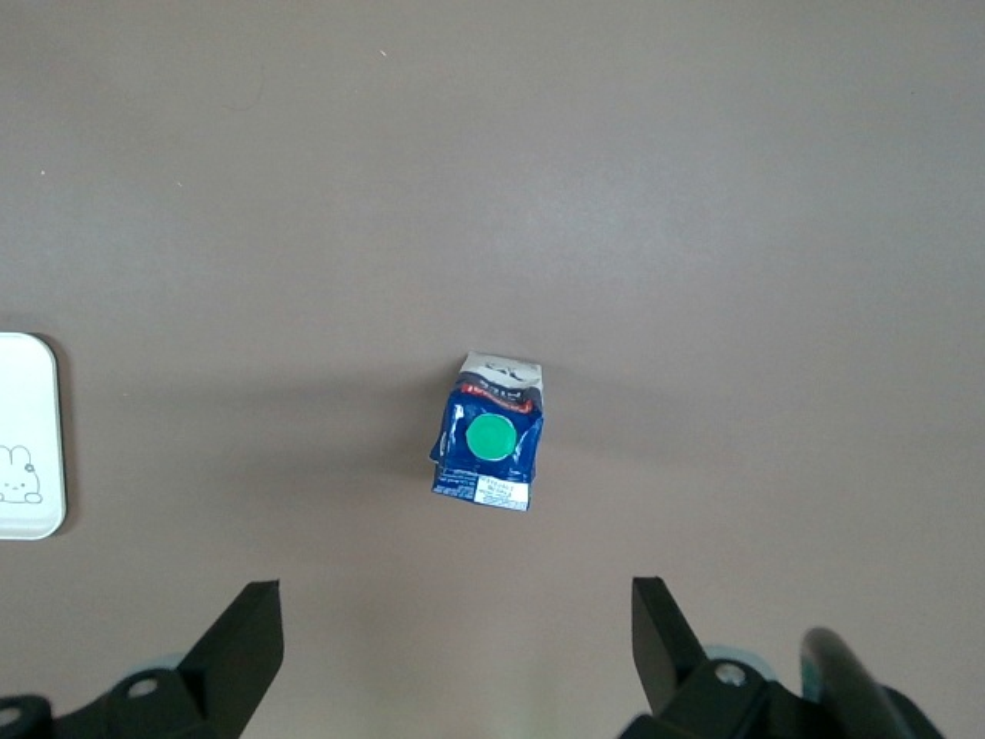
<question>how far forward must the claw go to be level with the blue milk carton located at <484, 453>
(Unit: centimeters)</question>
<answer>24.6</answer>
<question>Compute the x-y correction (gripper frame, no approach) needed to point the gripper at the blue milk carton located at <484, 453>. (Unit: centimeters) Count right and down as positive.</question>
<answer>0.5, 2.5</answer>
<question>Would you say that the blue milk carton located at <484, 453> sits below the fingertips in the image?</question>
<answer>no</answer>
